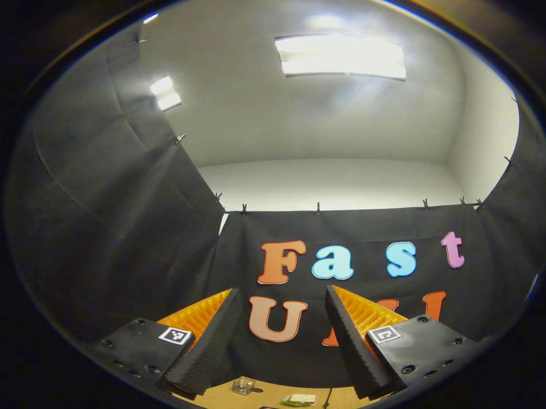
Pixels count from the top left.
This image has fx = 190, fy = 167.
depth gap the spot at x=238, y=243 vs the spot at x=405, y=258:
339 mm
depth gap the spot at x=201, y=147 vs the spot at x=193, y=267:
1523 mm
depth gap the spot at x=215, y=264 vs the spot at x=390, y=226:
144 mm
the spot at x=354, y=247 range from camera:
787 mm
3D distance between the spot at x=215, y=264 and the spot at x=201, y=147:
2041 mm
